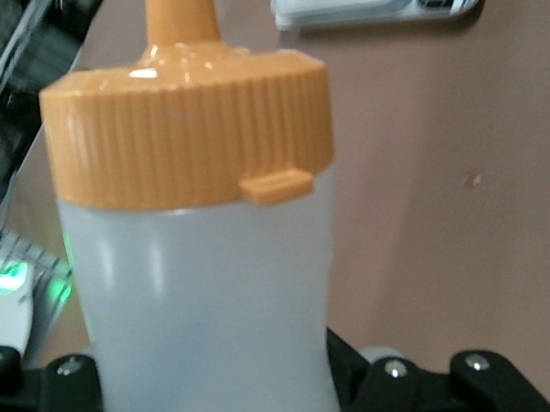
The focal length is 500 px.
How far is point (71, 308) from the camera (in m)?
0.520
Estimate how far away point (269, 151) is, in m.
0.085
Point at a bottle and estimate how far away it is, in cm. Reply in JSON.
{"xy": [192, 155], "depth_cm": 8.1}
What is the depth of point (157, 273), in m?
0.086
